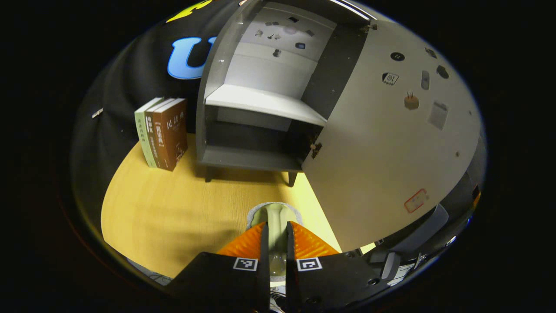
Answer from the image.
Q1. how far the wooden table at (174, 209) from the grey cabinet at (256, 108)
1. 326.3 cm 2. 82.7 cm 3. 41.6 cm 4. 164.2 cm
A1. 3

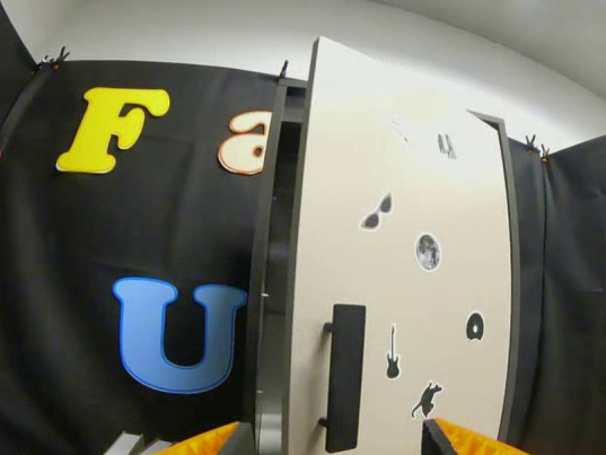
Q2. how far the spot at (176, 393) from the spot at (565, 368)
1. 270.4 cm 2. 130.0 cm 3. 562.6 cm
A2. 2

